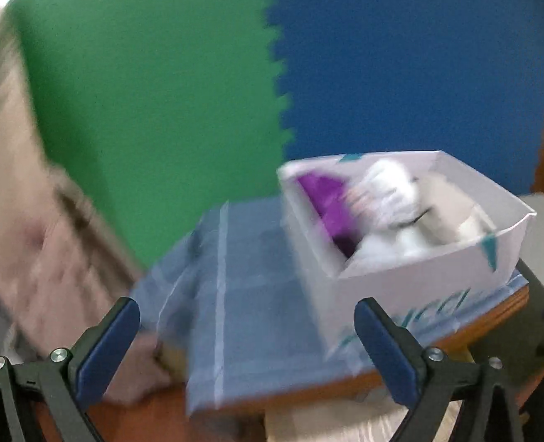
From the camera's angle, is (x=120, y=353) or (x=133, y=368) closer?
(x=120, y=353)

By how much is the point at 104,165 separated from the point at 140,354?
476mm

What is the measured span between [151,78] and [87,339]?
52.9 centimetres

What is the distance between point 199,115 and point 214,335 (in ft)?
1.396

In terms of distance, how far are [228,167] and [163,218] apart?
0.678 ft

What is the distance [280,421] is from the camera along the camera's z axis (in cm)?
32.3

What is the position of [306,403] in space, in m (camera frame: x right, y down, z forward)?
(0.037, 0.167, 0.191)

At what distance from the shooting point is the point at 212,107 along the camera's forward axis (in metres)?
0.480

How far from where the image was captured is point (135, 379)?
511 mm

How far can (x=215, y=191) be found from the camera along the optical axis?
1.865 feet

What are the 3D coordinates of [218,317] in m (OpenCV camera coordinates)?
(-0.059, 0.109, 0.269)

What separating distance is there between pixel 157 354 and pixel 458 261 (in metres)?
0.626

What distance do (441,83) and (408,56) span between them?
11.3cm

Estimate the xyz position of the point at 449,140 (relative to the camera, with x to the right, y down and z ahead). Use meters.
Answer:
(0.466, -0.207, 0.521)

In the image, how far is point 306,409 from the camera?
341mm

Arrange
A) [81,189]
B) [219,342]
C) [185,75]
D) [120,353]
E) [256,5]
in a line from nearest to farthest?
[120,353], [219,342], [256,5], [185,75], [81,189]

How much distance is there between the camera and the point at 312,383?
7.47 inches

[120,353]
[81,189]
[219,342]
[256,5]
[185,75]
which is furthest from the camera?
[81,189]

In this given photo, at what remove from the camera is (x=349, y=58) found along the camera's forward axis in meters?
0.426

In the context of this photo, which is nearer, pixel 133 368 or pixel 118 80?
pixel 118 80

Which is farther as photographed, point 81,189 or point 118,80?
point 81,189

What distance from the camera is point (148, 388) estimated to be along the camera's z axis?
0.540 meters

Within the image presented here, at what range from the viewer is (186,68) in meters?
0.426
